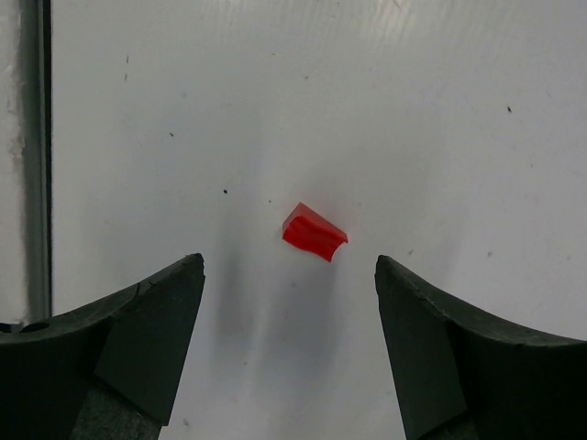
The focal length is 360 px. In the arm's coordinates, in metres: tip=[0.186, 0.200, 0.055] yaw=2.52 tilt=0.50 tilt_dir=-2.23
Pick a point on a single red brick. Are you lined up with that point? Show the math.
Single red brick: at (314, 232)
Where the gripper would land: (289, 232)
Error right in the picture: about 0.012 m
Error up in the picture: about -0.001 m
Picture right, in the arm's axes = (cos(yaw), sin(yaw)) = (cos(2.52), sin(2.52)) = (-0.813, 0.582)
Picture up, in the arm's axes = (-sin(yaw), cos(yaw)) = (-0.582, -0.813)
Move = error right * picture right + error up * picture up = 0.012 * (-0.813, 0.582) + (-0.001) * (-0.582, -0.813) = (-0.009, 0.008) m
Target = tip + move = (0.186, 0.200) + (-0.009, 0.008) = (0.177, 0.208) m
Length of the move = sqrt((-0.009)^2 + 0.008^2) = 0.012 m
Lined up (within 0.02 m)? 0.012 < 0.02, so yes
